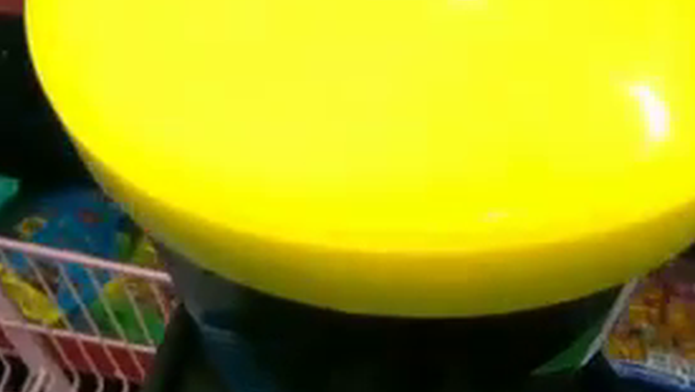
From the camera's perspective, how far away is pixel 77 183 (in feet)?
3.52

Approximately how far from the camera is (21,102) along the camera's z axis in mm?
1080

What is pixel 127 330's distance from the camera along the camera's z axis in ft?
2.88

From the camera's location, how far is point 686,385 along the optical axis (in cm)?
77.8

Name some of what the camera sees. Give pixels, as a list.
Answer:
- yellow lid (423, 67)

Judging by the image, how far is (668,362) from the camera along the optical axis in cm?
79.2

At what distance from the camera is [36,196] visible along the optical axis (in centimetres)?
107.8
